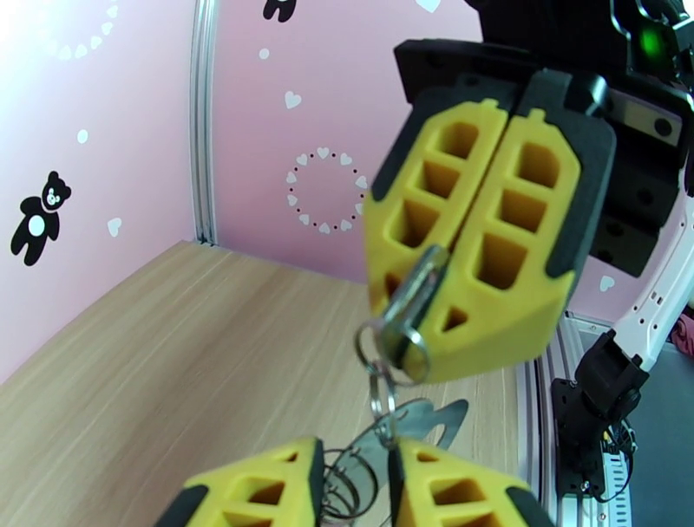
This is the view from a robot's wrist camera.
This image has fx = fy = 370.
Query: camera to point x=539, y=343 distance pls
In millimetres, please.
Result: about 73 millimetres
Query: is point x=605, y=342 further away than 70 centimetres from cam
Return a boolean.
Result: false
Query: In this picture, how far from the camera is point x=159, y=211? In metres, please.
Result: about 0.663 metres
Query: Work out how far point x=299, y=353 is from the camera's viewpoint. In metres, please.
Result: about 0.485 metres
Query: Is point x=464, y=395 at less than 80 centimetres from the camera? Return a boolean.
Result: true
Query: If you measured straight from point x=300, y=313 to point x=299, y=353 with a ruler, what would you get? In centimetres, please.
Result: about 9.1 centimetres
